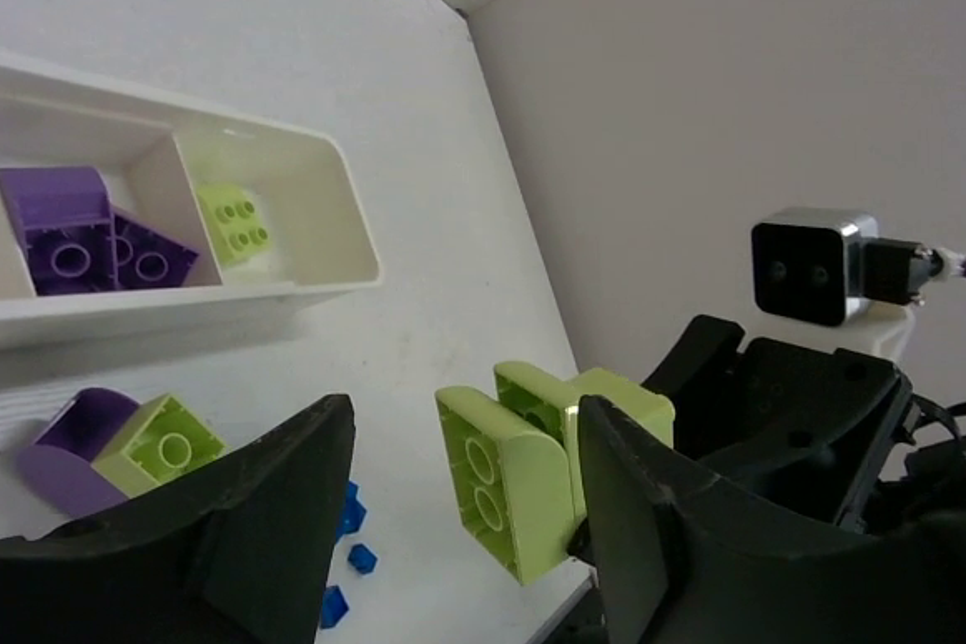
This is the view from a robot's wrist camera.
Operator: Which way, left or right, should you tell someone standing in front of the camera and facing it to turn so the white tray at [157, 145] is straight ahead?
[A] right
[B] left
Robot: A
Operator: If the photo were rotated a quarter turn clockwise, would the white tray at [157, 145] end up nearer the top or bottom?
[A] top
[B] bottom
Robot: A
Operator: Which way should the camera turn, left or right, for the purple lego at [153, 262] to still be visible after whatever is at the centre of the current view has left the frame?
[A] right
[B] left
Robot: B
